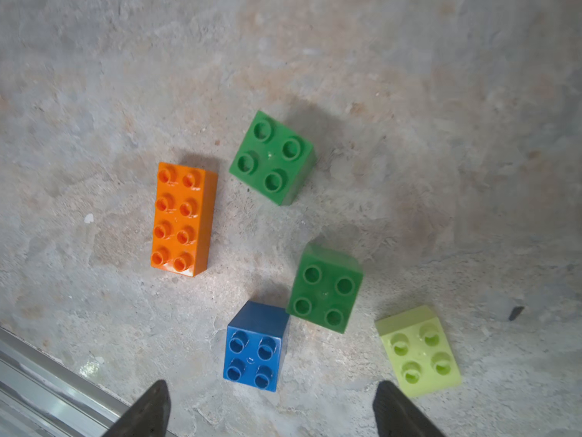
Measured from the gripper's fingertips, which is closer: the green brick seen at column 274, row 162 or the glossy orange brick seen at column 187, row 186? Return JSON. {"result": "green brick"}
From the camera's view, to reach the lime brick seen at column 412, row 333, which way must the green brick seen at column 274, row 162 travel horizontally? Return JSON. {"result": "right"}
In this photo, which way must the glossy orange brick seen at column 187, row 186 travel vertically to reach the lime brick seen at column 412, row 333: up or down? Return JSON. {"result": "down"}
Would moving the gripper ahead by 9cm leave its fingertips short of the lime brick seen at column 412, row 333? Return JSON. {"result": false}
